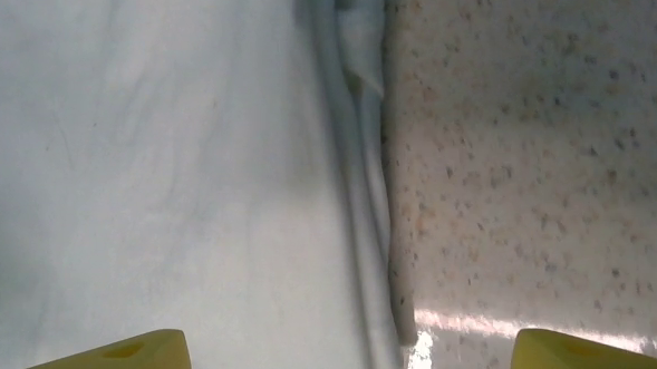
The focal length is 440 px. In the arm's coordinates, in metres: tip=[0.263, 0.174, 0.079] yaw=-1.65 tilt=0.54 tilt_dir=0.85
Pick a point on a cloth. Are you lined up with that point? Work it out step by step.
Cloth: pixel (183, 86)
Going straight down, the gripper lands at: (432, 260)
Error right in the picture ≈ -0.107 m
Error up in the picture ≈ 0.065 m
Picture right, in the arm's axes = (cos(yaw), sin(yaw)) = (cos(-1.65), sin(-1.65)) = (-0.079, -0.997)
Picture up, in the arm's axes = (-sin(yaw), cos(yaw)) = (0.997, -0.079)
Move = error right × picture right + error up × picture up = -0.107 × (-0.079, -0.997) + 0.065 × (0.997, -0.079) = (0.073, 0.102) m
Target = tip + move = (0.263, 0.174) + (0.073, 0.102) = (0.336, 0.276) m
Distance to move = √(0.073² + 0.102²) = 0.125 m
Lined up (within 0.02 m)? 0.125 ≥ 0.02, so no
